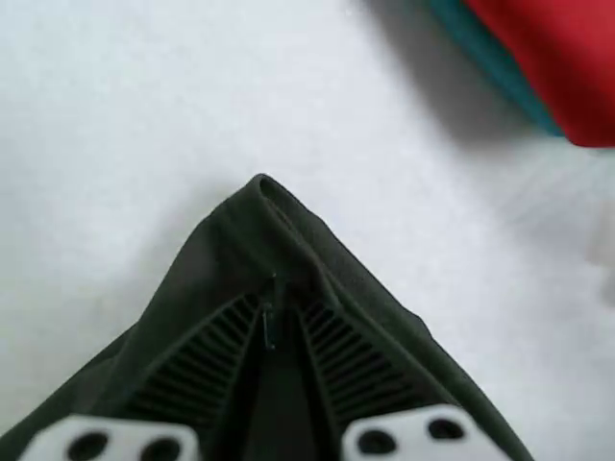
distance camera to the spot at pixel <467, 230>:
15 cm.
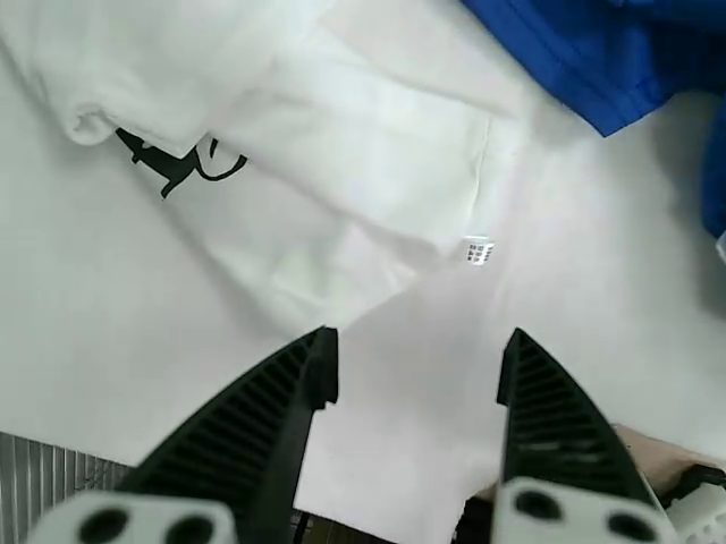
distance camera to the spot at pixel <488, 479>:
26 cm.
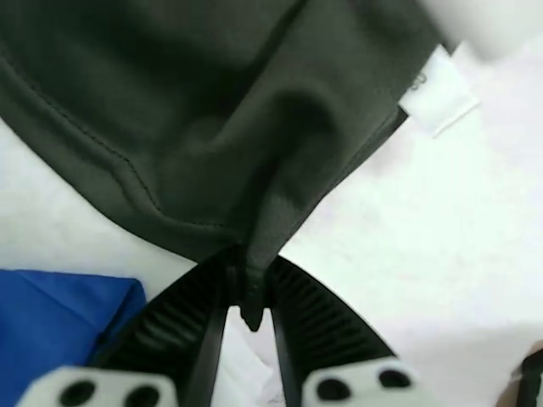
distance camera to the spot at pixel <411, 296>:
15 cm.
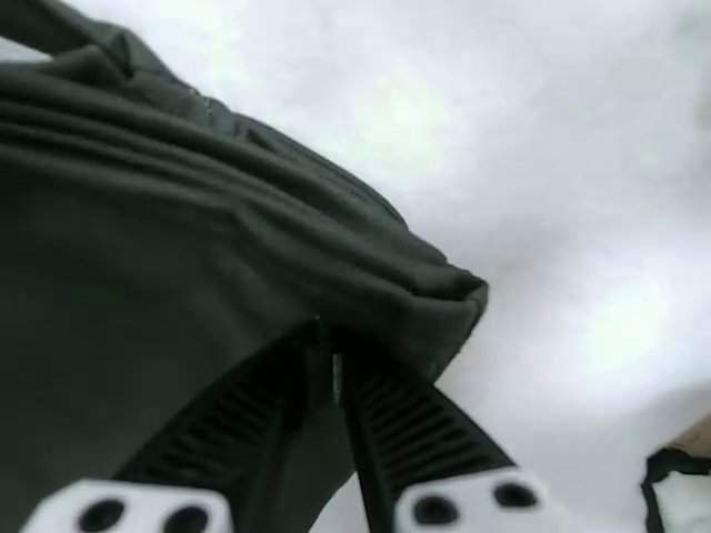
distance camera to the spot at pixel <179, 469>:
8 cm.
